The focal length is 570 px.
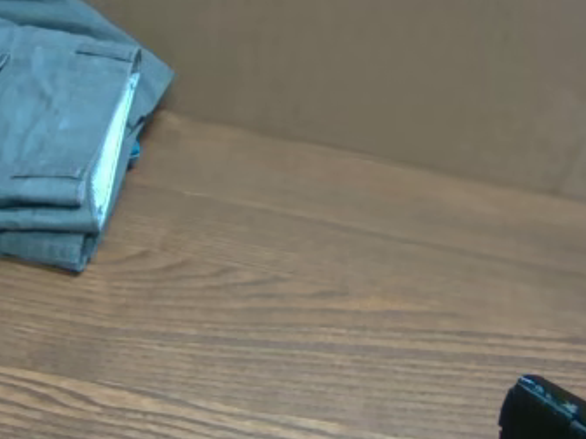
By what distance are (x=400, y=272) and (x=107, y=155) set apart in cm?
24.0

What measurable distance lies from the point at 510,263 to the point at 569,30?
0.244 m

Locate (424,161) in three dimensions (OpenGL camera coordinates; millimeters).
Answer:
(145, 66, -644)

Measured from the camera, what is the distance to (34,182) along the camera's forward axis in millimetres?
340

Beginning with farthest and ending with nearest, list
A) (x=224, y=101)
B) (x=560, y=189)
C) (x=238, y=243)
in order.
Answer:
(x=560, y=189) → (x=224, y=101) → (x=238, y=243)

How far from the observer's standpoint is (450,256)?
0.496 meters

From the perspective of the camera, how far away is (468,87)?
1.958 feet

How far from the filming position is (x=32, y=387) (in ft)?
0.907

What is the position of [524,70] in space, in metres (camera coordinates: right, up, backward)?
(0.233, 0.152, -0.590)

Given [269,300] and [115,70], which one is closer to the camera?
[269,300]

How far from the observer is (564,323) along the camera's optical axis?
456 millimetres

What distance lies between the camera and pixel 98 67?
17.63 inches

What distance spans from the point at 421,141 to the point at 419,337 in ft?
0.959

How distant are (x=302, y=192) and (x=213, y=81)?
161 mm

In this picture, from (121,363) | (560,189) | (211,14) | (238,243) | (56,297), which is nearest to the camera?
(121,363)

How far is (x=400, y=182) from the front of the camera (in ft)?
1.965

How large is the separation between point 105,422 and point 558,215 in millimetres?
523

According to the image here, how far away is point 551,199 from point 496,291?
24.6 cm

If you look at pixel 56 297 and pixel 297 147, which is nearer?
pixel 56 297

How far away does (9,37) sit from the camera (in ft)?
1.479

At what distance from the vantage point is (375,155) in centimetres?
63.7

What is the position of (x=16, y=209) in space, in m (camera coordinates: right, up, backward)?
(-0.170, 0.006, -0.334)
